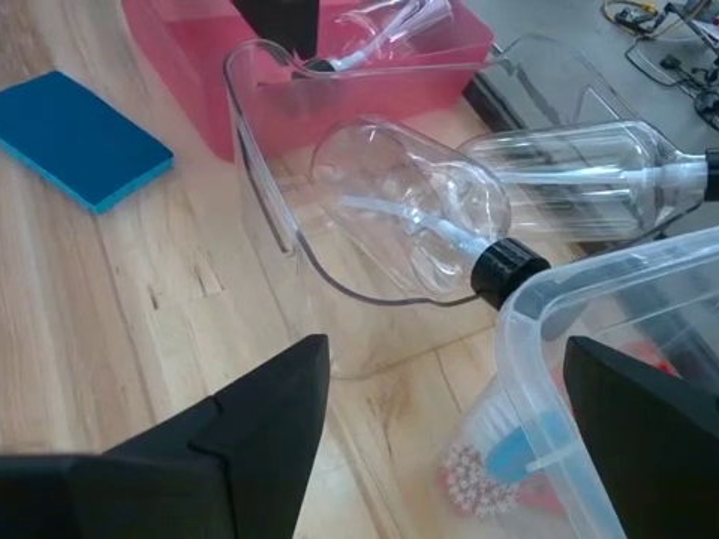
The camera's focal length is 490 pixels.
In this image, the depth of pixel 514,172 is roughly 12.2in.
Along the camera's viewing axis, pixel 462,491 is 9.8in out.
From where the picture was taken, pixel 137,196 is about 12.6in away.
Relative to the camera, pixel 668,171 sits at a depth of 10.5in.
The estimated depth of pixel 574,252 from the camera is 14.6in.
Measured point to point, pixel 664,41 and pixel 668,171 are 134.8in apart.
The z-distance from the camera to pixel 508,113 is 17.1in.
